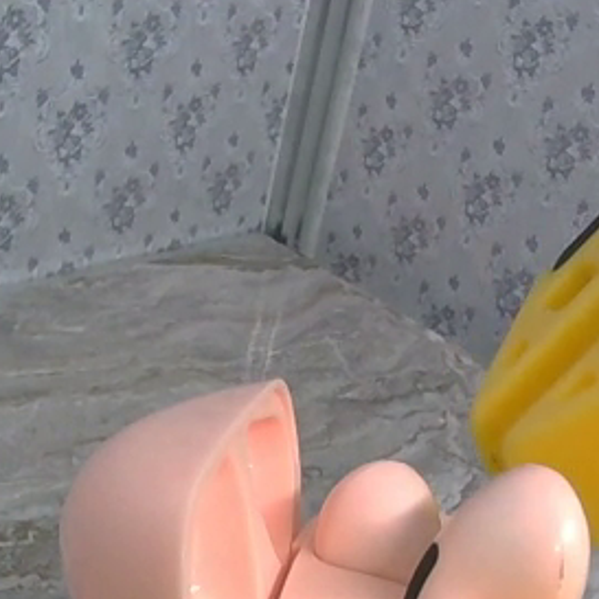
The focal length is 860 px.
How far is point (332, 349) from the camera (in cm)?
64.7
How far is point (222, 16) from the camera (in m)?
0.689
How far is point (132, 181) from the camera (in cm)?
69.4
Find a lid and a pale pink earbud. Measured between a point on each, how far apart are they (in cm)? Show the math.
Lid: pixel (183, 512), depth ≈ 6.1 cm
Pale pink earbud: pixel (507, 560), depth ≈ 6.6 cm
Offset in the image plane ≈ 2.4 cm
Depth offset = 6.6 - 6.1 = 0.5 cm
Straight-line distance = √(offset in the image plane² + depth offset²) = √(2.4² + 0.5²) = 2.5 cm
